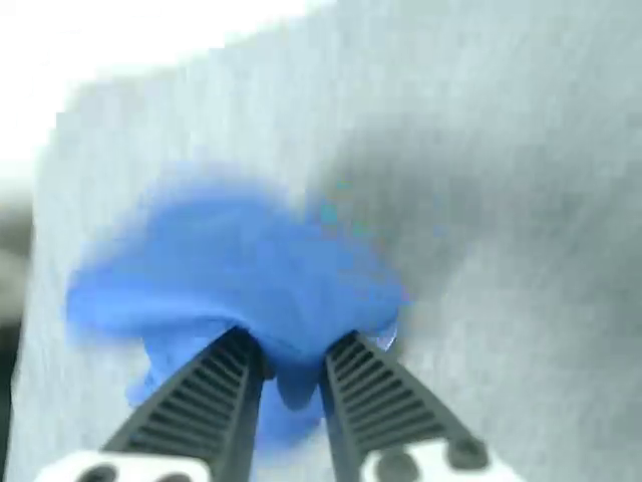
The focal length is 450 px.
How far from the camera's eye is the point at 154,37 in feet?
1.528

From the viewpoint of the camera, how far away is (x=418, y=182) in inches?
12.98

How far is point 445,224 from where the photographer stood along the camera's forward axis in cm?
31.6

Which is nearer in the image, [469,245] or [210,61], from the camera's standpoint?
[469,245]

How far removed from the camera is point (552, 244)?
288 millimetres

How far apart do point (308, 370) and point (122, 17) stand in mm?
456

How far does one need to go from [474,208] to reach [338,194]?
102mm

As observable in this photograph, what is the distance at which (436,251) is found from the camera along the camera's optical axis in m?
0.314

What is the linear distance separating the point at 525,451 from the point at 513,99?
0.748 feet

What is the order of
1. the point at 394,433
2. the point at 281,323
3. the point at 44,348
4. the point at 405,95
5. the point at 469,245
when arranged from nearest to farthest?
the point at 394,433
the point at 281,323
the point at 469,245
the point at 405,95
the point at 44,348

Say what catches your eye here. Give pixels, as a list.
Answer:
- crumpled bright blue cloth shirt [242,261]

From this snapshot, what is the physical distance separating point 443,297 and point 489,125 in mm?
126

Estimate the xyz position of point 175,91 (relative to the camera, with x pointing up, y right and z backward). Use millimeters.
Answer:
(148, -142, -448)

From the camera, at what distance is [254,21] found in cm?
42.9

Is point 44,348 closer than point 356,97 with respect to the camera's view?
No

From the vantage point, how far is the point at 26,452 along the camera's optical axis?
0.410 m

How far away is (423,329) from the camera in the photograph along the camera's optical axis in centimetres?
30.4

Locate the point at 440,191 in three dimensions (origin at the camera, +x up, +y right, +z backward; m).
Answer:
(0.036, 0.087, -0.322)
